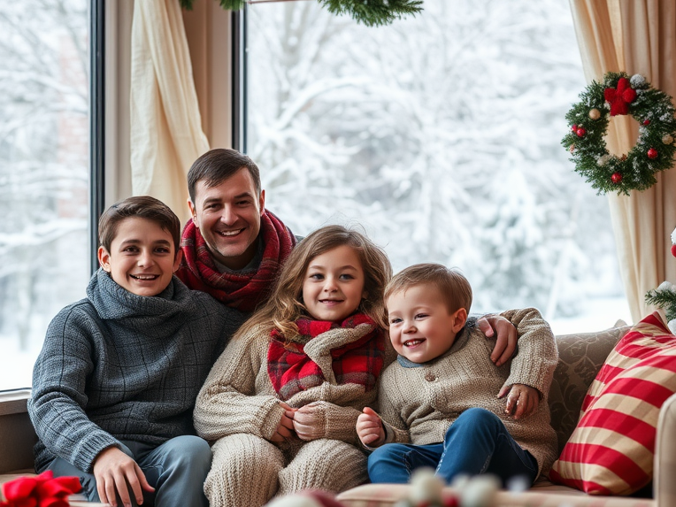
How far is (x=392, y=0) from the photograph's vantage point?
3.28 metres

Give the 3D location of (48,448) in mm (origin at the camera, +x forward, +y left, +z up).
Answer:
(2364, 725, -487)

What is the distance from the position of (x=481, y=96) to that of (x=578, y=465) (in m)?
1.79

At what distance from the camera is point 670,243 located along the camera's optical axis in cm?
316

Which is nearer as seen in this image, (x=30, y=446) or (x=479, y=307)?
(x=30, y=446)

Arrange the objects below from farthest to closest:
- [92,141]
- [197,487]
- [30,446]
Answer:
[92,141]
[30,446]
[197,487]

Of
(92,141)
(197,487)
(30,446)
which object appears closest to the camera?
(197,487)

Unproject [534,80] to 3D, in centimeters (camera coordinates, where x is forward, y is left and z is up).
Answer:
(353, -72, 63)

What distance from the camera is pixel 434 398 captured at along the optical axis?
7.78 feet

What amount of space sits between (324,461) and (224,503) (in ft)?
0.84

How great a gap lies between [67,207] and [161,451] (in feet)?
4.06

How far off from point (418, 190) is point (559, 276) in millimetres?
611

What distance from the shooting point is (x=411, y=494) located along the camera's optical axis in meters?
1.10

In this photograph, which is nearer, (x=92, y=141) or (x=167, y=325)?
(x=167, y=325)

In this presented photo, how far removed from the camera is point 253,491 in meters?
2.27

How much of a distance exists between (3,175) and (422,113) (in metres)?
1.54

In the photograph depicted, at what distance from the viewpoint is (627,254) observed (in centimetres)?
318

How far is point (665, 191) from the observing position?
10.4 feet

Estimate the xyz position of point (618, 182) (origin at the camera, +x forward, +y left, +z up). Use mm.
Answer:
(3048, -876, 222)

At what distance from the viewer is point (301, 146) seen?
3.76 meters

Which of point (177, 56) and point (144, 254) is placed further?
point (177, 56)

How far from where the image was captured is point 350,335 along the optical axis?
2.51 metres

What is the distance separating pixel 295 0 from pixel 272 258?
4.04ft
